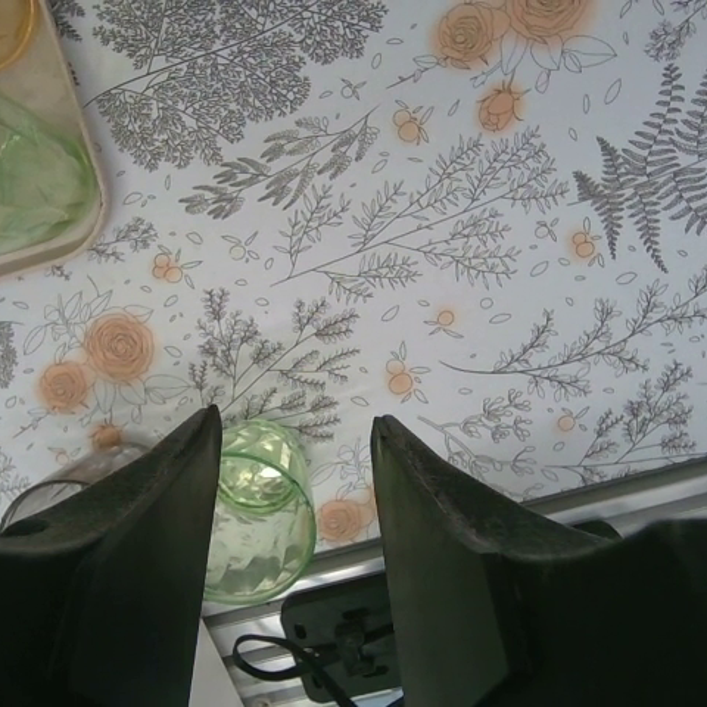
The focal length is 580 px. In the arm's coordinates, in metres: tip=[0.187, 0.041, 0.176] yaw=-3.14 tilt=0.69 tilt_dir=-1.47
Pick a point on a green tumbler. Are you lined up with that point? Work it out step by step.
Green tumbler: at (258, 508)
Spot straight below the gripper: (325, 330)
Offset right in the image ≈ -0.037 m
Offset up in the image ≈ -0.104 m
Image right, in the arm's axes = (cos(yaw), sin(yaw)) = (cos(-3.14), sin(-3.14)) = (-1.000, -0.002)
Image up, in the arm's axes = (-sin(yaw), cos(yaw)) = (0.002, -1.000)
Move = offset right × image right + offset up × image up = -0.037 × (-1.000, -0.002) + (-0.104) × (0.002, -1.000) = (0.037, 0.104) m
Target = tip + move = (0.187, 0.041) + (0.037, 0.104) = (0.224, 0.145) m
Length of the move = √(0.037² + 0.104²) = 0.110 m
Lined up (within 0.02 m)? 0.110 ≥ 0.02, so no
